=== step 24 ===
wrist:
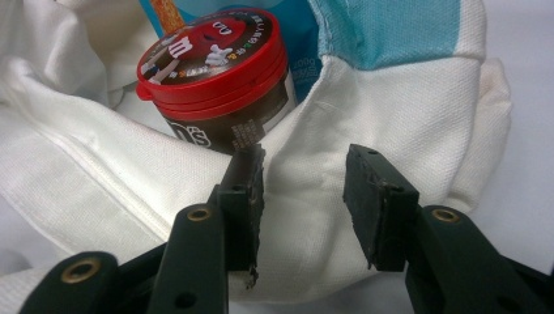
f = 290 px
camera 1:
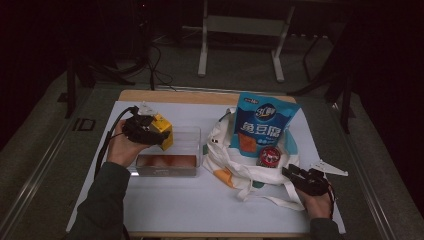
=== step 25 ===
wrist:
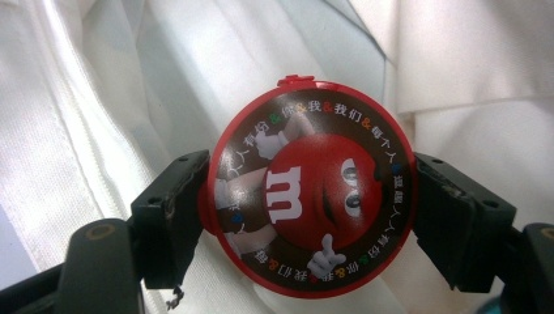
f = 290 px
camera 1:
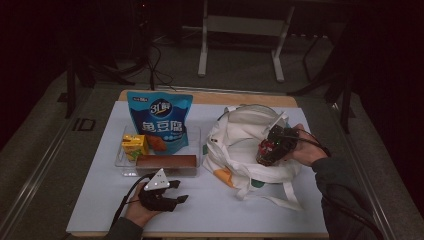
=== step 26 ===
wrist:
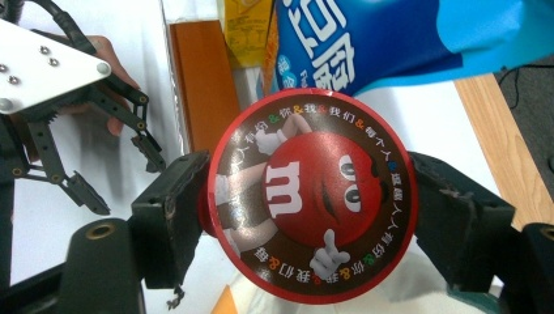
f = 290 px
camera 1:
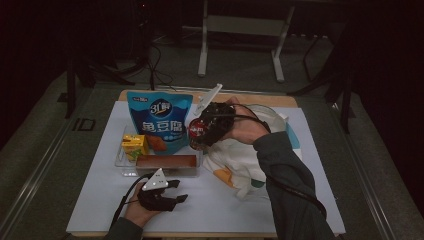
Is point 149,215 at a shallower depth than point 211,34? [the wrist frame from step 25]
Yes
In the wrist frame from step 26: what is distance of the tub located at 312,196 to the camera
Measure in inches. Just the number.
3.4
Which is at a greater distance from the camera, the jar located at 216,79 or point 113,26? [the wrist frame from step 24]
point 113,26
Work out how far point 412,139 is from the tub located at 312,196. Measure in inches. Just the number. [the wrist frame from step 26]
11.6
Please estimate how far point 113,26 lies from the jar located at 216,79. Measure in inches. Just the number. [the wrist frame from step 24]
7.9
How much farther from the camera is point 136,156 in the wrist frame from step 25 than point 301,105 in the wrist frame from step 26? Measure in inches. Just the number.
0.9
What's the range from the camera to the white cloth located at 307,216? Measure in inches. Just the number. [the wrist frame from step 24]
3.9
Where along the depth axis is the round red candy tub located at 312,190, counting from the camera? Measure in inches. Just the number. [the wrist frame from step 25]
3.3
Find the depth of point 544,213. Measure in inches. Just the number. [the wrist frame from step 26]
13.9
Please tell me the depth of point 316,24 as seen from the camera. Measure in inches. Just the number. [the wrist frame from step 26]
7.1
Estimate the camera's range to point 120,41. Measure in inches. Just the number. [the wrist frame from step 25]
5.4
